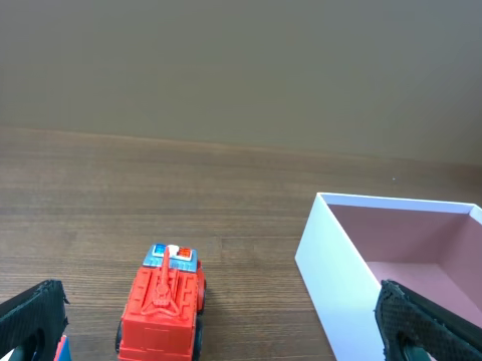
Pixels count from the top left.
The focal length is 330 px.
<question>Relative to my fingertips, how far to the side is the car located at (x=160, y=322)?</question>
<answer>Left: 40 mm</answer>
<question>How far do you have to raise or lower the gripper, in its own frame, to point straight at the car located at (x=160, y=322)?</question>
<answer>Down: 102 mm</answer>
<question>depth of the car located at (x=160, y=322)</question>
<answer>Approx. 210 mm</answer>
